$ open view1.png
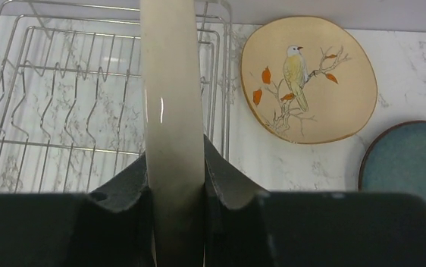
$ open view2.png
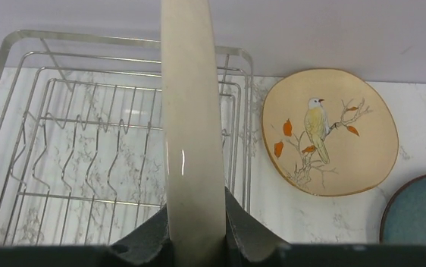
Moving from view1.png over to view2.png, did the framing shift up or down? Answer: up
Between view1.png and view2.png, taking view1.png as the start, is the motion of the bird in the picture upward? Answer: no
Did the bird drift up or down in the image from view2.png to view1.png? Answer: up
